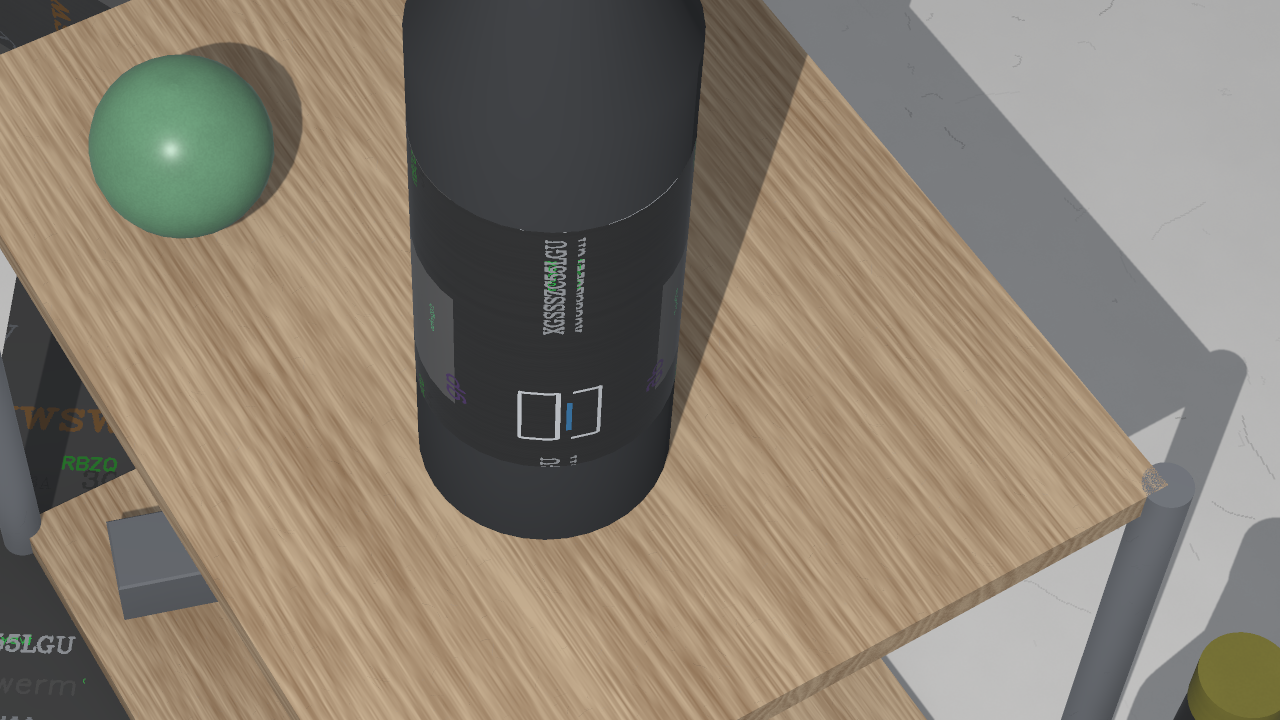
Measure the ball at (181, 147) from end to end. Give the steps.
Real span ≈ 5.6 cm
Opposite edges: (181, 54), (181, 238)
Apparent span = 238 - 54 = 184 px
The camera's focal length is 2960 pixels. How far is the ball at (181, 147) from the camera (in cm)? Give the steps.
Depth = focal length × real span / apparent span = 2960 × 5.6 / 184 = 90.1 cm
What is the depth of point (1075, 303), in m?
1.276
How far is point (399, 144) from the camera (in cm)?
95.4
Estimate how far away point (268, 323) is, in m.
0.912
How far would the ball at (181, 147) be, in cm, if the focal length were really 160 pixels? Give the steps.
Depth = focal length × real span / apparent span = 160 × 5.6 / 184 = 4.9 cm
